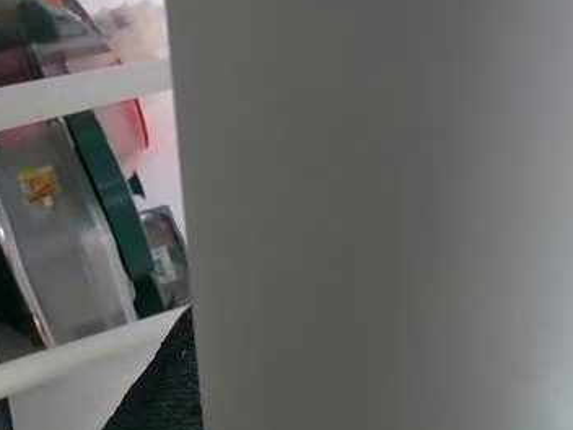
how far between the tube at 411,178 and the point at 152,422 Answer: 3.4 cm.
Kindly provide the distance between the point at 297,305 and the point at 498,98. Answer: 2.5 cm.
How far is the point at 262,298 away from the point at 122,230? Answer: 78.0 cm.
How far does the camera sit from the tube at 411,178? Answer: 5.7 cm.
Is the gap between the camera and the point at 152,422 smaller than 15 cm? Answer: Yes.
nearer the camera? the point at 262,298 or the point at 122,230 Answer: The point at 262,298.
